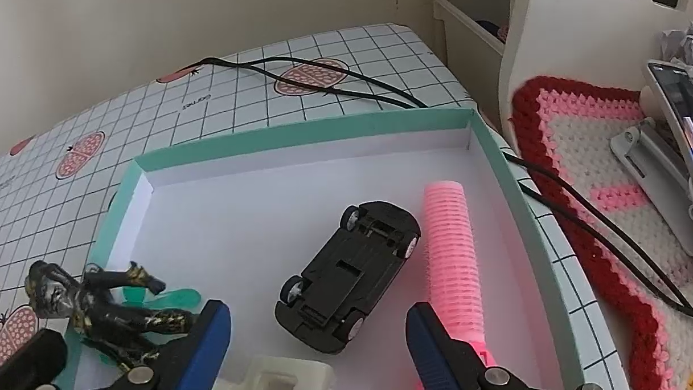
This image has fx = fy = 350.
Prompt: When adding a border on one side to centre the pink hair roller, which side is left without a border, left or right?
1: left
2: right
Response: 1

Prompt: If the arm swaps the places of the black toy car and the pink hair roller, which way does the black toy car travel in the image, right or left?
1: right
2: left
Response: 1

